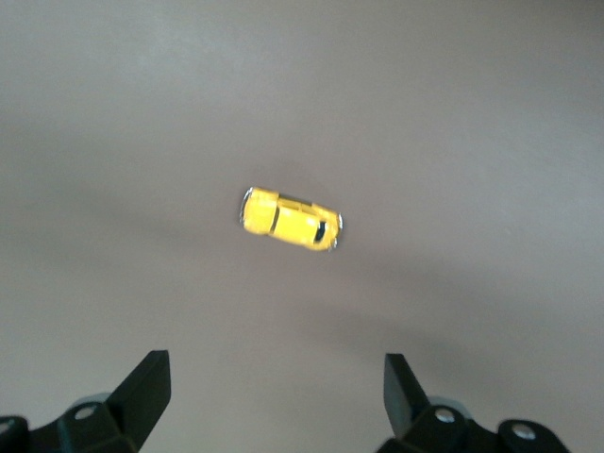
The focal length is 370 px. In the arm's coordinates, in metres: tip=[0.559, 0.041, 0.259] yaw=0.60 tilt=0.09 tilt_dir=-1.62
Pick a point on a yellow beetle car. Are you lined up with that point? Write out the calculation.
Yellow beetle car: at (294, 221)
Spot straight below the gripper: (303, 243)
Error right in the image ≈ -0.008 m
Error up in the image ≈ 0.025 m
Image right, in the arm's axes = (cos(yaw), sin(yaw)) = (cos(0.60), sin(0.60)) = (0.825, 0.565)
Image up, in the arm's axes = (-sin(yaw), cos(yaw)) = (-0.565, 0.825)
Move = error right * image right + error up * image up = -0.008 * (0.825, 0.565) + 0.025 * (-0.565, 0.825) = (-0.021, 0.016) m
New position = tip + move = (0.559, 0.041) + (-0.021, 0.016) = (0.538, 0.057) m
Length of the move = sqrt((-0.021)^2 + 0.016^2) = 0.026 m
Lined up (within 0.02 m)? 0.026 >= 0.02, so no
